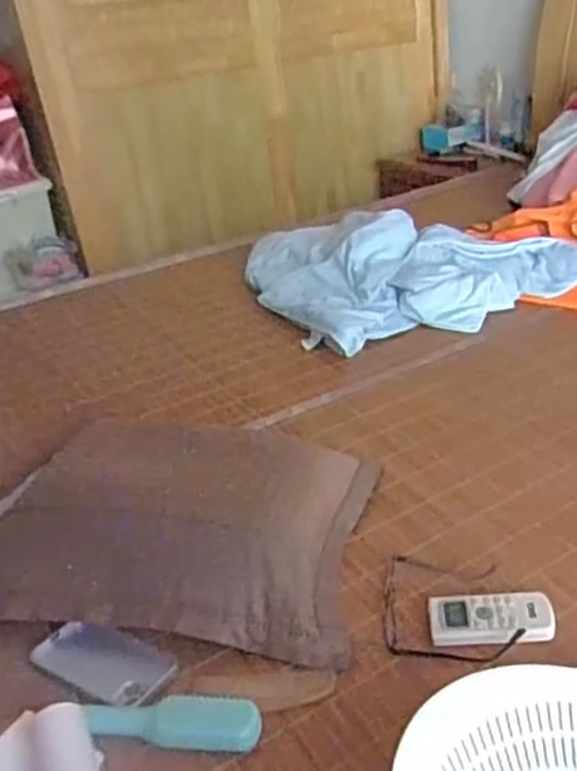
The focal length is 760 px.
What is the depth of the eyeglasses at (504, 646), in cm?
80.6
